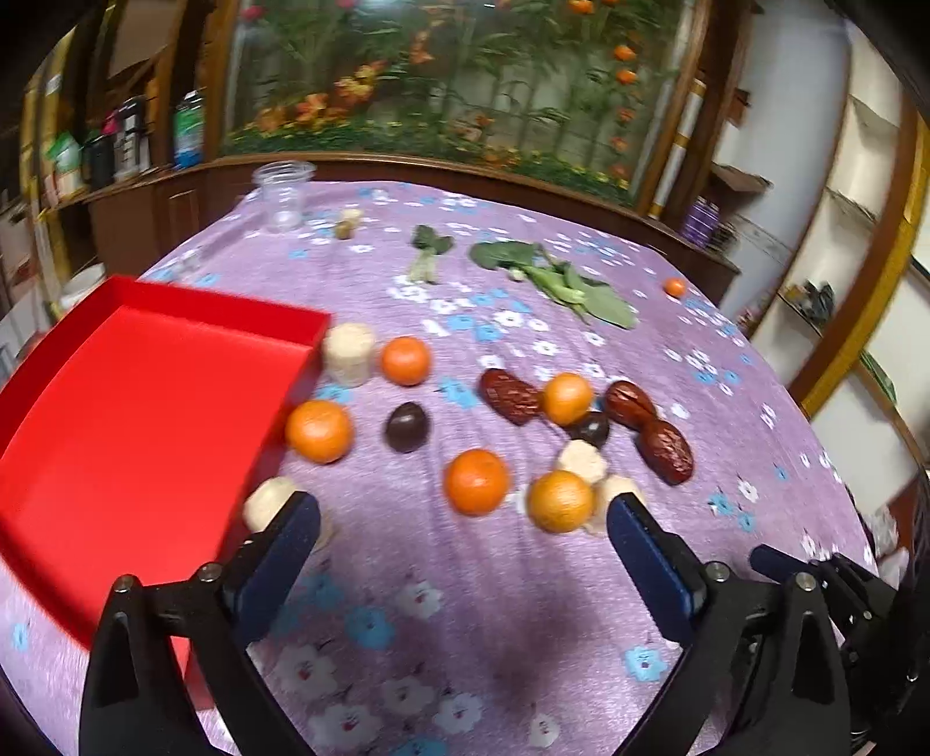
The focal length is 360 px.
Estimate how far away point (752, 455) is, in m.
0.264
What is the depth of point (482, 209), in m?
0.586
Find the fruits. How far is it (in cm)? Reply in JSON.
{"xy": [477, 481], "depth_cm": 16.4}
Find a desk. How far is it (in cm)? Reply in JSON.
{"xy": [465, 628], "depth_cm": 13.2}
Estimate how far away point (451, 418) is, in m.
0.222
